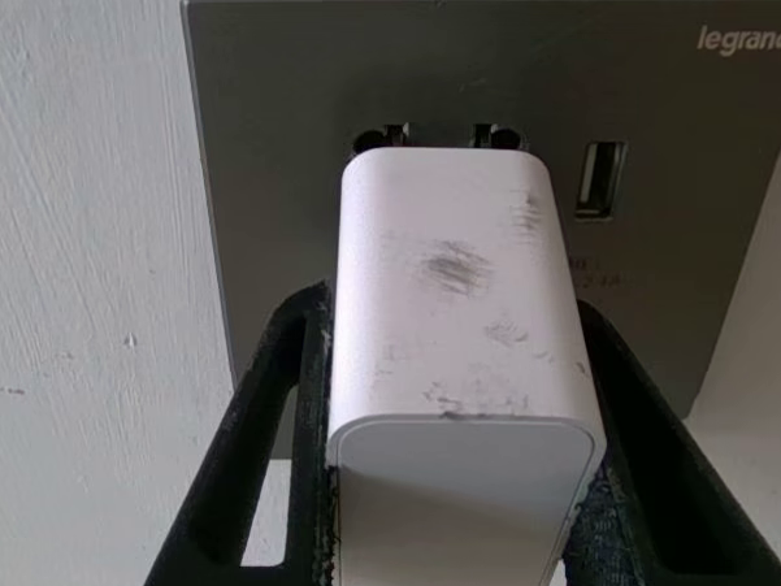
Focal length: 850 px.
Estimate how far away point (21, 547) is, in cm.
21.8
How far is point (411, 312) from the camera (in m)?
0.102
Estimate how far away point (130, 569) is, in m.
0.221
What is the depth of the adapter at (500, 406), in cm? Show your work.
Actual size ≈ 3.0 cm
Edges: (329, 406), (599, 406)
Size in the image = 599 - 329 = 270 px
Distance from the camera = focal length × actual size / size in the image = 850 × 3.0 / 270 = 9.4 cm
